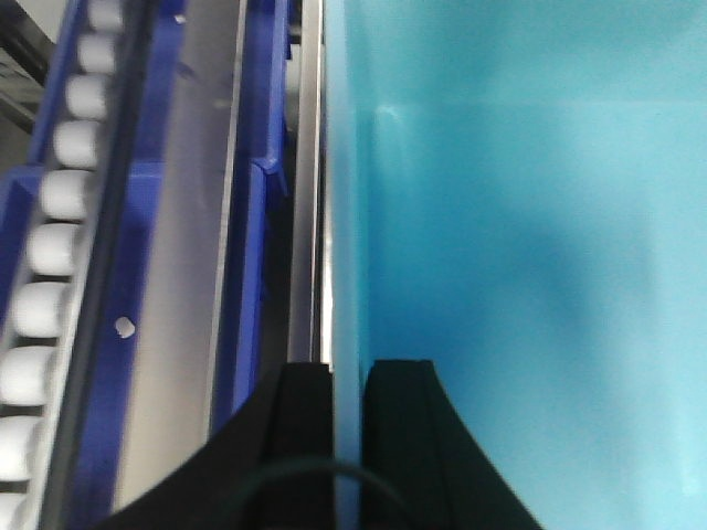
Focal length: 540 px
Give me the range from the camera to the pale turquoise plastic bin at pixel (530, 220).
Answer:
around 204 mm
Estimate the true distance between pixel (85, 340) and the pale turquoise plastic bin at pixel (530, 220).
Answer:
around 230 mm
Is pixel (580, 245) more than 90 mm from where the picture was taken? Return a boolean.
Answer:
true
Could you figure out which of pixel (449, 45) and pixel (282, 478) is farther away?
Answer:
pixel (449, 45)
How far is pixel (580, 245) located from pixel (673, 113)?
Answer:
around 69 mm
